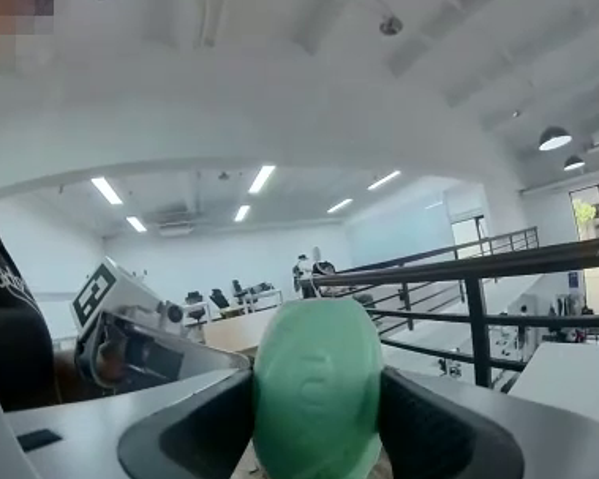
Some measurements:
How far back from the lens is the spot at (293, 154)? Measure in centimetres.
Approximately 252.4 cm.
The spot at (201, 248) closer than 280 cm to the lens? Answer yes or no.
No
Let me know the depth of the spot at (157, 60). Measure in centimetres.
192.8 cm.
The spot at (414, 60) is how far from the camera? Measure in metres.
Looks like 2.786 m.
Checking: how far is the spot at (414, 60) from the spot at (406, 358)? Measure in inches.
The distance is about 156.7 in.
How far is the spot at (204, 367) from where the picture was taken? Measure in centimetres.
Its depth is about 14.3 cm.
